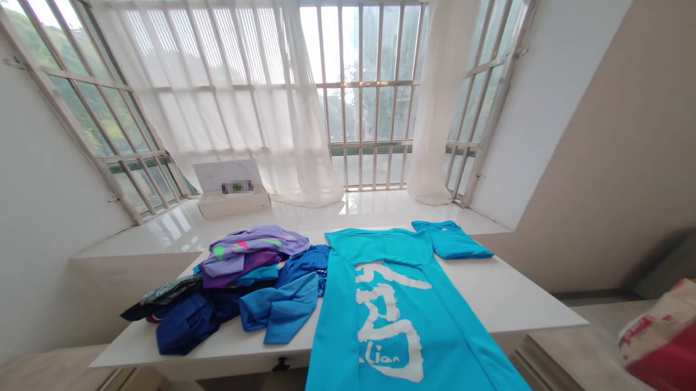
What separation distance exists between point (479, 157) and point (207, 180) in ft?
4.804

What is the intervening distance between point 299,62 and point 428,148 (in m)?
0.896

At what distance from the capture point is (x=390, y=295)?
17.55 inches

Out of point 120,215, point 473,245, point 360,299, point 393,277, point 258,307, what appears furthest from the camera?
point 120,215

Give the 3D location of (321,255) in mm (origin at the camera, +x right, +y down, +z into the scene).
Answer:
(-80, 236, 574)

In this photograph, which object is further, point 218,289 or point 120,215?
point 120,215

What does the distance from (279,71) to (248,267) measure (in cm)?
119.5

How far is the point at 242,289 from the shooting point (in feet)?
1.357

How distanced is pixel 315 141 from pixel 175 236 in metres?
1.315

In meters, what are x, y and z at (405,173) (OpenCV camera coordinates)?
(0.393, -0.203, 1.364)

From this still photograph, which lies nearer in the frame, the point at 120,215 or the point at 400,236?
the point at 400,236

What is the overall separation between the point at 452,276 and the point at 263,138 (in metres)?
1.250

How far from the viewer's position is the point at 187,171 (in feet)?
4.045

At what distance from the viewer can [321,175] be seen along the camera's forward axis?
1230 millimetres

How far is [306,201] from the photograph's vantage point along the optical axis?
3.977 ft

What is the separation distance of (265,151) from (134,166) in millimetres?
672

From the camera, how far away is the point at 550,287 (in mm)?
834

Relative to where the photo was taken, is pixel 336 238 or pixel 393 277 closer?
pixel 393 277

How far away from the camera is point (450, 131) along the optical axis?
1093 mm

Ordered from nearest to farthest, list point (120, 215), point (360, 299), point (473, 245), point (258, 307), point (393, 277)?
point (258, 307)
point (360, 299)
point (393, 277)
point (473, 245)
point (120, 215)

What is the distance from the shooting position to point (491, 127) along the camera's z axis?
87.8 cm

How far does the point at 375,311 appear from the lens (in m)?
0.407

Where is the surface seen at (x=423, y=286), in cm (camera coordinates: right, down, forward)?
(17.9, 28.7, 46.8)
